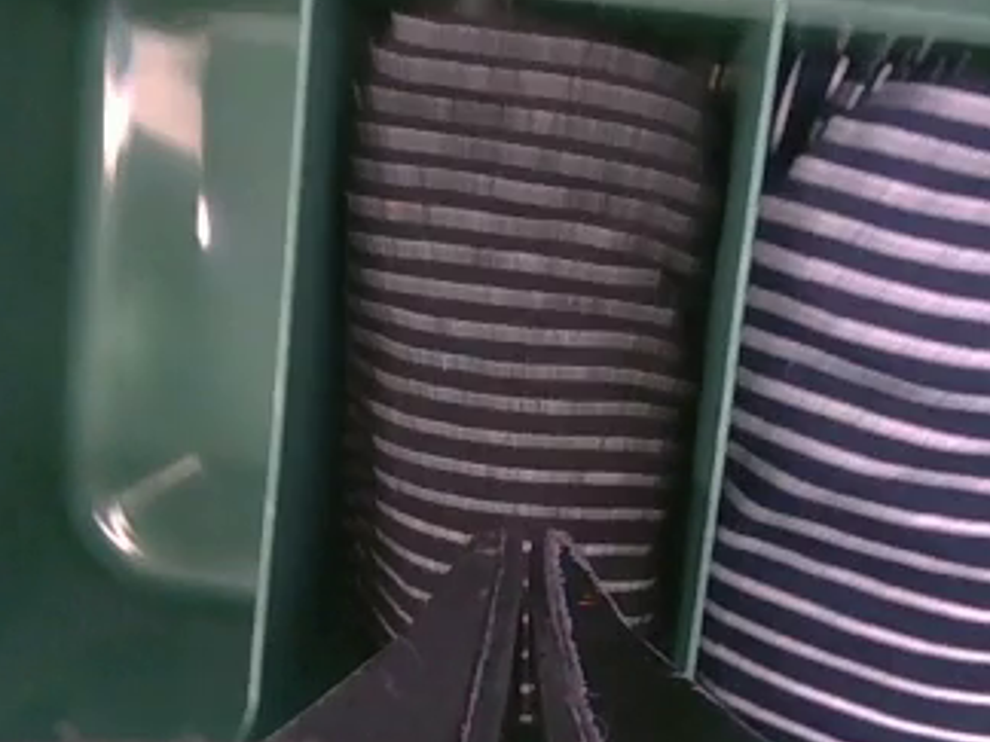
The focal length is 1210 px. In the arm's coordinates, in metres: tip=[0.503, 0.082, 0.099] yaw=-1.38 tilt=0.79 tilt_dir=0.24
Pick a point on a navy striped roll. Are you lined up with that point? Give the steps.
Navy striped roll: pixel (945, 236)
Going straight down, the gripper lands at: (520, 554)
Offset right in the image: about 0.053 m
Offset up in the image: about 0.040 m
Image right, in the arm's axes = (cos(yaw), sin(yaw)) = (cos(-1.38), sin(-1.38)) = (0.190, -0.982)
Image up, in the arm's axes = (-sin(yaw), cos(yaw)) = (0.982, 0.190)
Move = offset right * image right + offset up * image up = 0.053 * (0.190, -0.982) + 0.040 * (0.982, 0.190) = (0.049, -0.044) m
New position = tip + move = (0.503, 0.082) + (0.049, -0.044) = (0.552, 0.038) m
Length of the move = sqrt(0.049^2 + (-0.044)^2) = 0.066 m
Lined up (within 0.02 m)? 0.066 >= 0.02, so no
